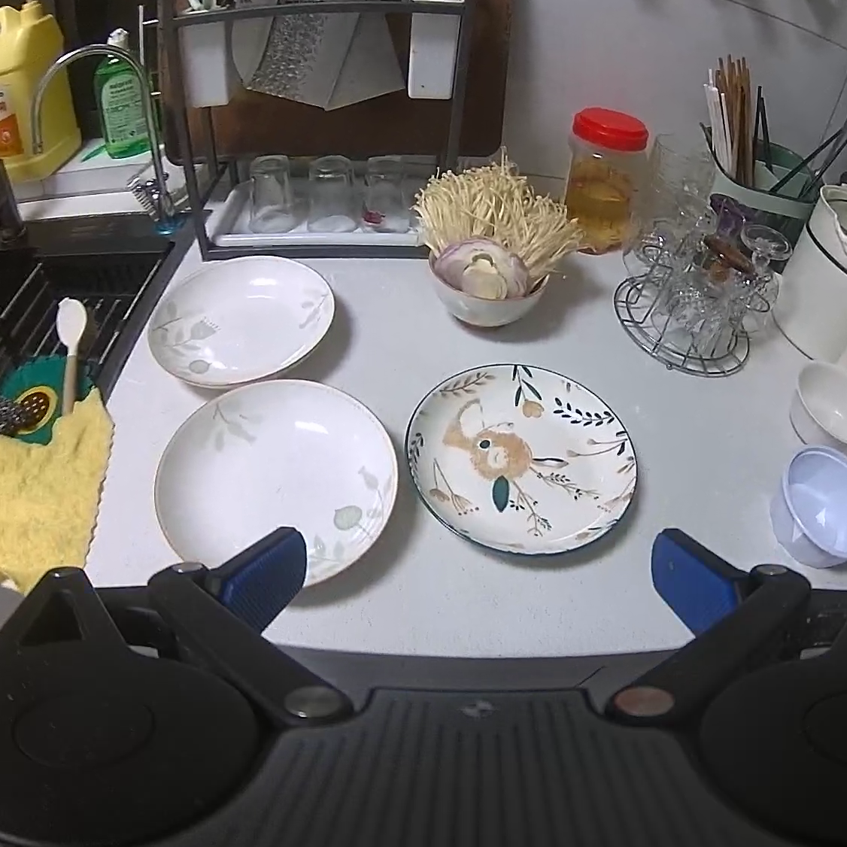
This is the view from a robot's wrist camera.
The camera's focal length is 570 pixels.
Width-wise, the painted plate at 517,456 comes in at 7.2 inches.
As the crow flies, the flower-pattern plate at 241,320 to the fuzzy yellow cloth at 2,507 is 11.9 inches.
